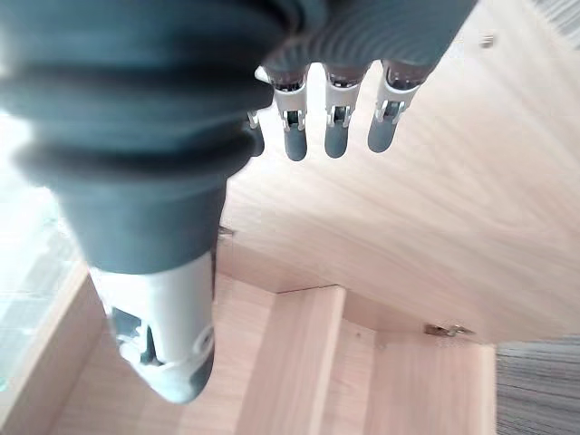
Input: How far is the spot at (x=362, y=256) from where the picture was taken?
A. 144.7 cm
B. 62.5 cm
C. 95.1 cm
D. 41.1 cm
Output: D. 41.1 cm
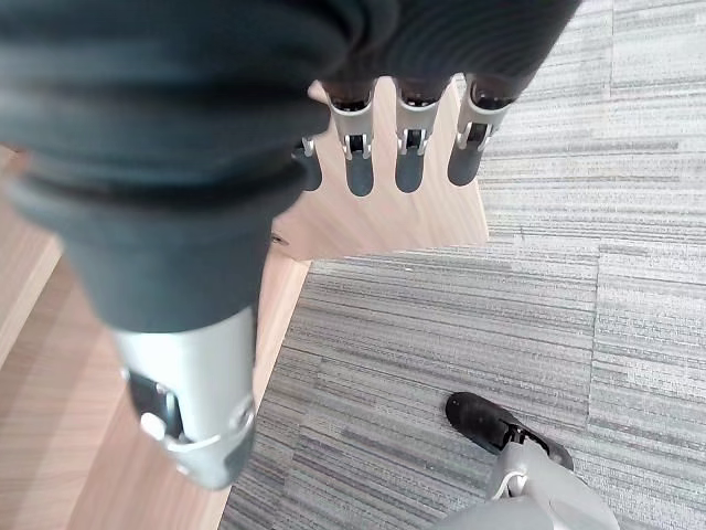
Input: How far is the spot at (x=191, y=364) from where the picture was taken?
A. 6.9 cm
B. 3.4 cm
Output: A. 6.9 cm
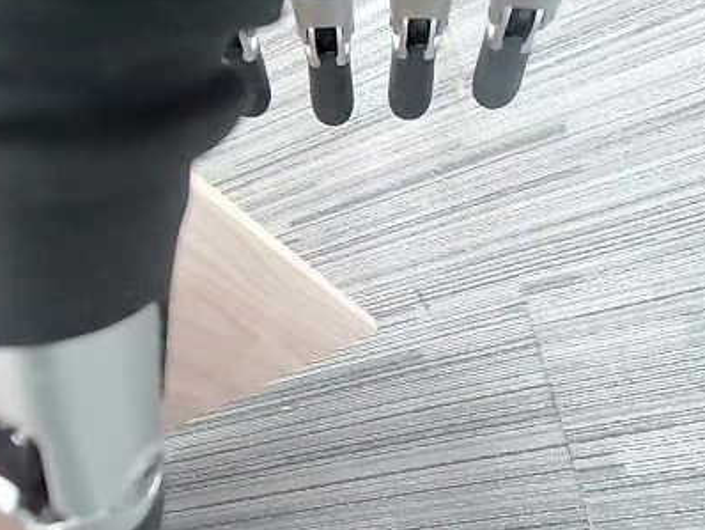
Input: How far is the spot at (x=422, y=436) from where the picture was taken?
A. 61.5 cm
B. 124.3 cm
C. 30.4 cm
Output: A. 61.5 cm
